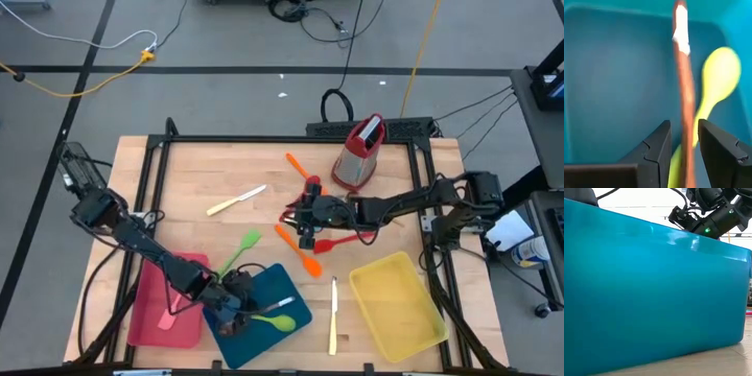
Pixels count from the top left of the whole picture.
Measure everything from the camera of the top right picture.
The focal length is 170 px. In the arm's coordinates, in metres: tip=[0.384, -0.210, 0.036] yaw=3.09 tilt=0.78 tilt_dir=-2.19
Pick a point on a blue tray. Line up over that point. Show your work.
Blue tray: at (603, 78)
Where the gripper would land: (658, 129)
Gap right in the image ≈ -0.047 m
Gap up in the image ≈ 0.039 m
Image right, in the arm's axes = (cos(yaw), sin(yaw)) = (cos(3.09), sin(3.09)) = (-0.999, 0.052)
Image up, in the arm's axes = (-sin(yaw), cos(yaw)) = (-0.052, -0.999)
Move = gap right × image right + gap up × image up = -0.047 × (-0.999, 0.052) + 0.039 × (-0.052, -0.999) = (0.045, -0.041) m
New position = tip + move = (0.384, -0.210) + (0.045, -0.041) = (0.429, -0.251) m
Length of the move = √(0.045² + (-0.041)²) = 0.061 m
Lined up to begin with (within 0.02 m)? 0.061 ≥ 0.02, so no
